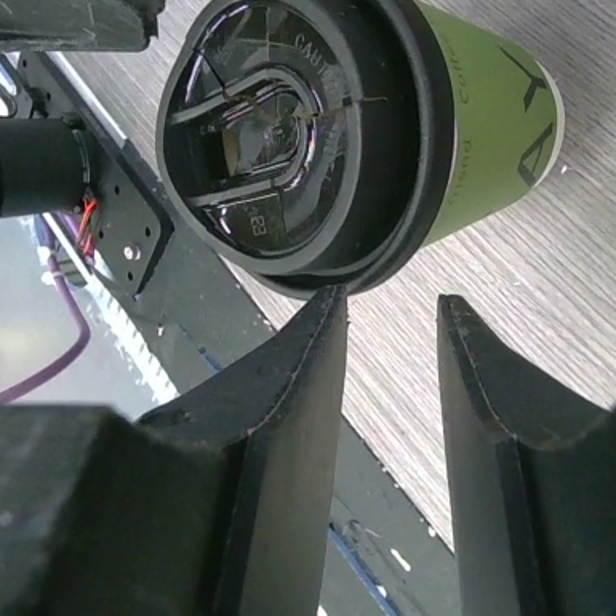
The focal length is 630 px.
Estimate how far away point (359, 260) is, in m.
0.15
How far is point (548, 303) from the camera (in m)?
0.25
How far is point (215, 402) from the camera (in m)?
0.08
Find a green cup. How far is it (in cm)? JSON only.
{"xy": [343, 122], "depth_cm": 13.6}
